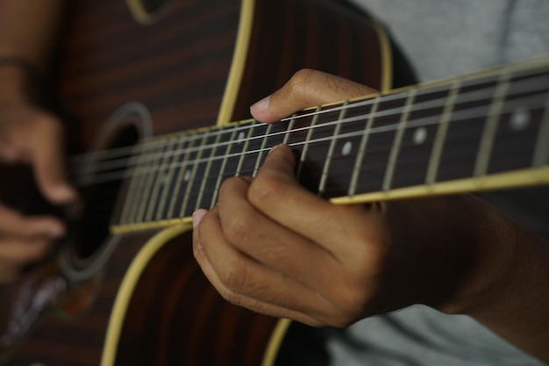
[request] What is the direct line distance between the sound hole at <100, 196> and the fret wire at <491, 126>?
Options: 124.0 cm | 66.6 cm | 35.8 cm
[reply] 35.8 cm
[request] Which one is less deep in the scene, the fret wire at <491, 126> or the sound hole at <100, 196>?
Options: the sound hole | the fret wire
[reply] the fret wire
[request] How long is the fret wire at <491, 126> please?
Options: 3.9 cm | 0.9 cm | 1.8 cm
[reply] 3.9 cm
